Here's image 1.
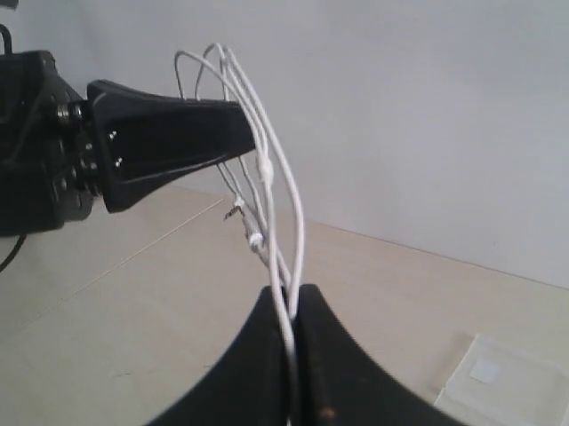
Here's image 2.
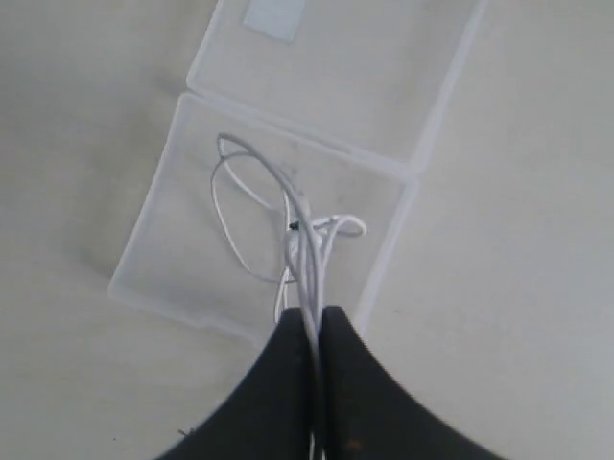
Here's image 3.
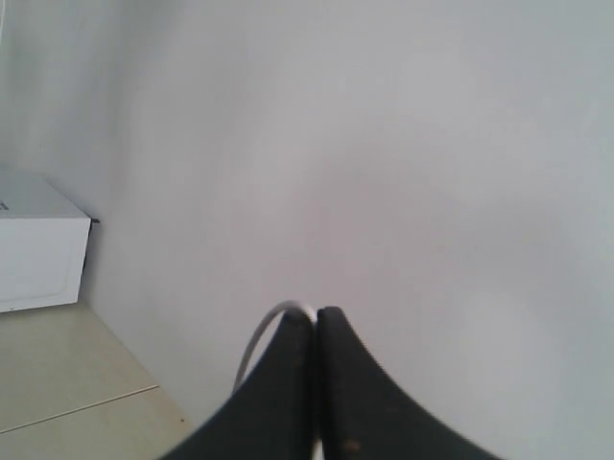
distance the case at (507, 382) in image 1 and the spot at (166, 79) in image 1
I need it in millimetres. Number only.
861
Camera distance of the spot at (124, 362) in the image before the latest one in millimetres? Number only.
221
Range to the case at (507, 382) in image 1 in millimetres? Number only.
492
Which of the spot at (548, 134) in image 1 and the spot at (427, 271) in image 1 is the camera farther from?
spot at (427, 271) in image 1
